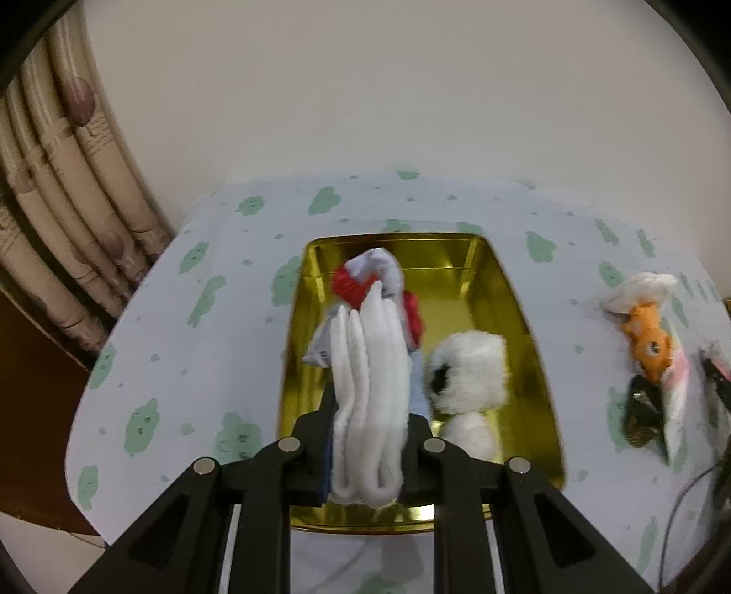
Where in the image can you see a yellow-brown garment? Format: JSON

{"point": null}

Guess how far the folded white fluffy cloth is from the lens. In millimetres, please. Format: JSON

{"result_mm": 94}

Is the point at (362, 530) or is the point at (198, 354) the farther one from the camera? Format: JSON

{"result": "point at (198, 354)"}

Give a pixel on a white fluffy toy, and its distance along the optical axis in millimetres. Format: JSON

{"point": [470, 374], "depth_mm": 175}

